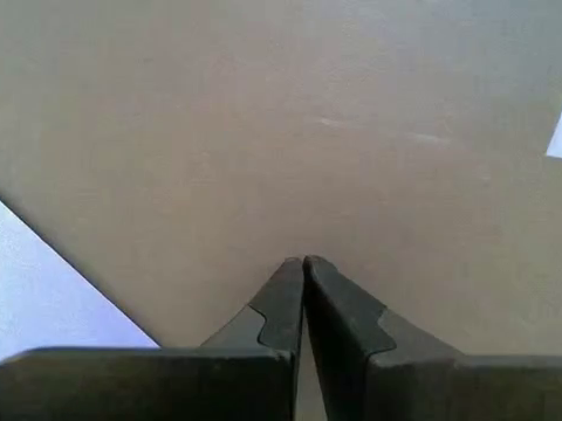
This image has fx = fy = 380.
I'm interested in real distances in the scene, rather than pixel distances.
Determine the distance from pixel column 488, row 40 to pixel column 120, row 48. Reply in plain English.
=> roughly 0.110 m
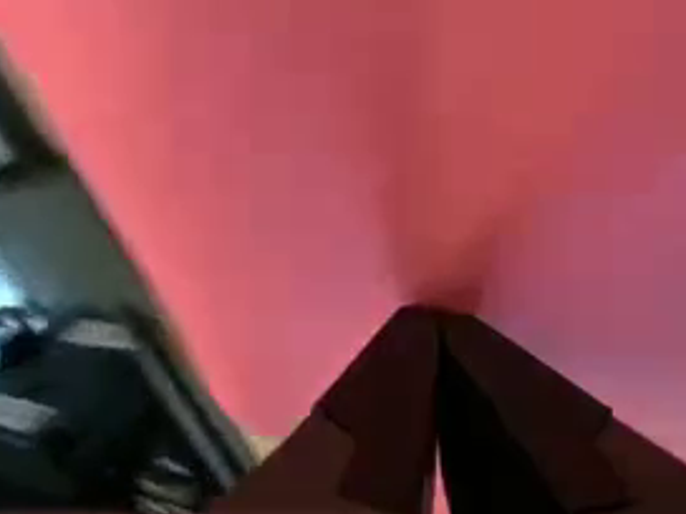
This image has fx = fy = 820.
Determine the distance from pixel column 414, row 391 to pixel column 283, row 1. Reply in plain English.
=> roughly 0.053 m
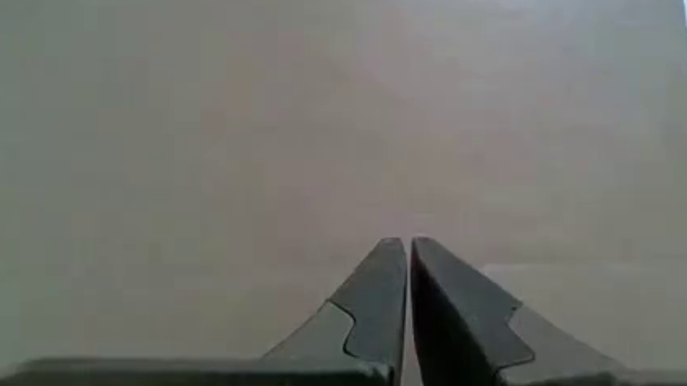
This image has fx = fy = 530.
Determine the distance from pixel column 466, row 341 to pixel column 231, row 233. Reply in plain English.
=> roughly 0.084 m
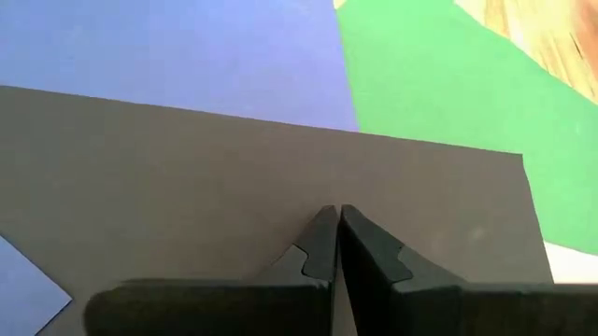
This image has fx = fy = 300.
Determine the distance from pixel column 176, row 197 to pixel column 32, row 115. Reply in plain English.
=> roughly 0.050 m
